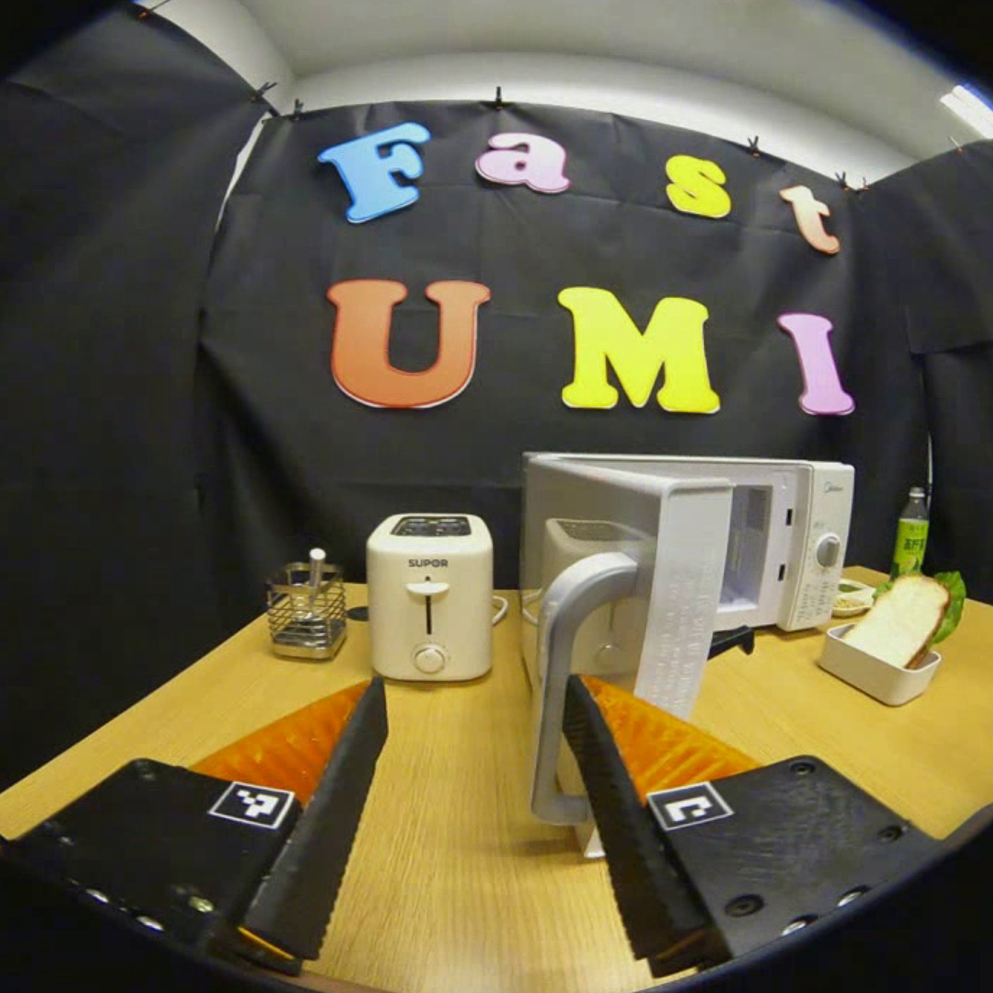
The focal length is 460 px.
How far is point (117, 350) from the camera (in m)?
0.527
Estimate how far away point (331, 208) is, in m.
0.775
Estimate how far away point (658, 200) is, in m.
0.858
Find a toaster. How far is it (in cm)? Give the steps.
Pixel: (427, 548)
Edge pixels: (369, 596), (492, 596)
Size in pixels = 492 - 369 = 123 px
Actual size ~ 11.0 cm
Distance from the camera = focal length * actual size / size in pixels = 460 * 11.0 / 123 = 41.1 cm
